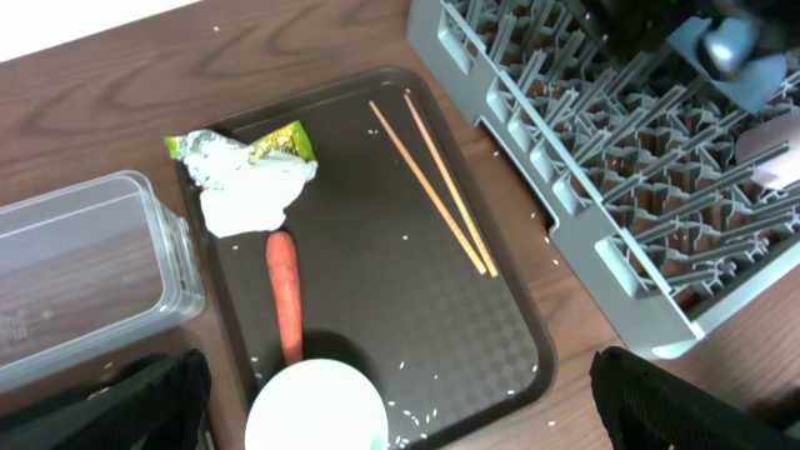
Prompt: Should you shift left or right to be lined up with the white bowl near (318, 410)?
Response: Left

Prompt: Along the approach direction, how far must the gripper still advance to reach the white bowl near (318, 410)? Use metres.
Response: ~0.185m

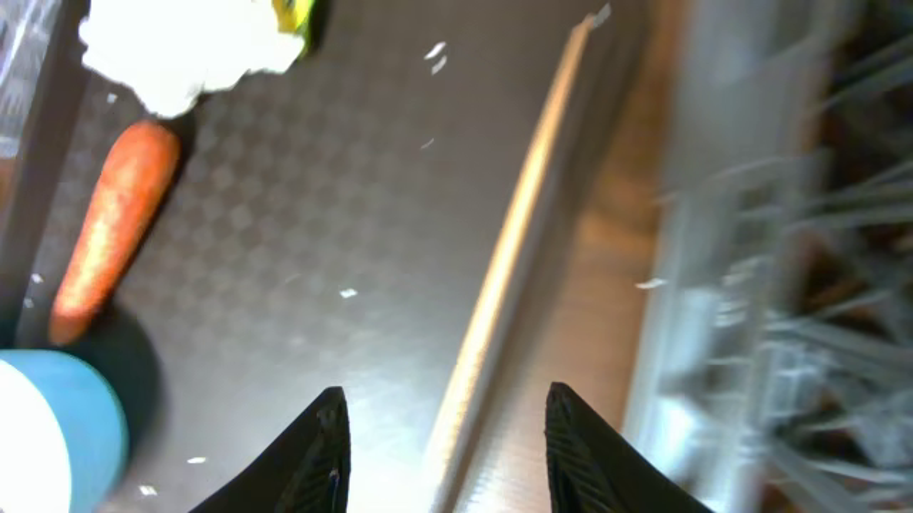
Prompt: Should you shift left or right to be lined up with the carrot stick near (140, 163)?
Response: Left

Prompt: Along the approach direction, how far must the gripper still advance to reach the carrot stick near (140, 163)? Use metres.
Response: ~0.160m

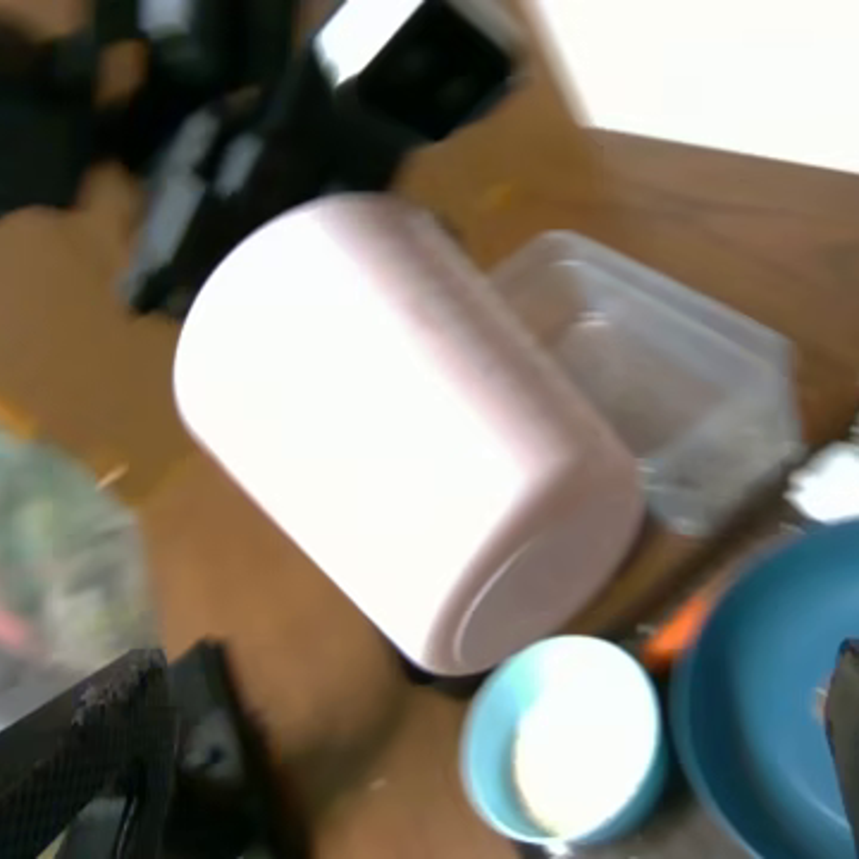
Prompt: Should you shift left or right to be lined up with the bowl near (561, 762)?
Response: Right

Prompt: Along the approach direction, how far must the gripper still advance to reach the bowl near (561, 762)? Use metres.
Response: ~0.265m

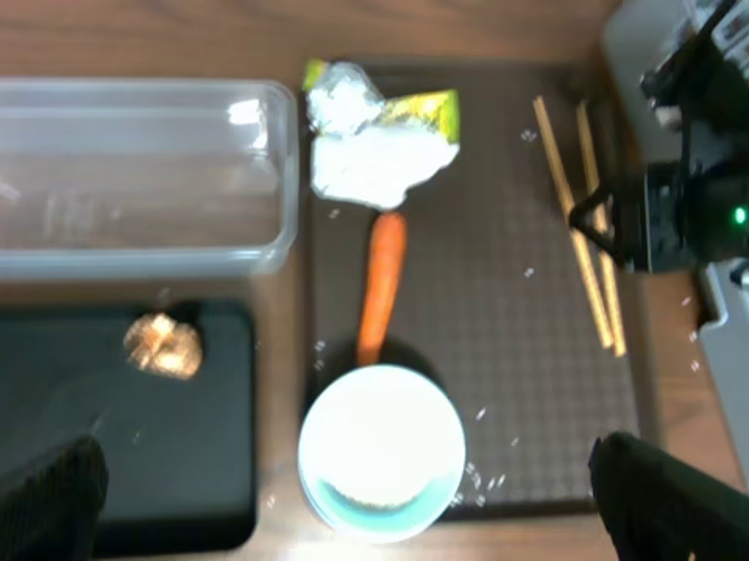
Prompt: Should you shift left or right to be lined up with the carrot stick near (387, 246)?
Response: Right

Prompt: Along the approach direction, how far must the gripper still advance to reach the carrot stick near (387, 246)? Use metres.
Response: ~0.319m

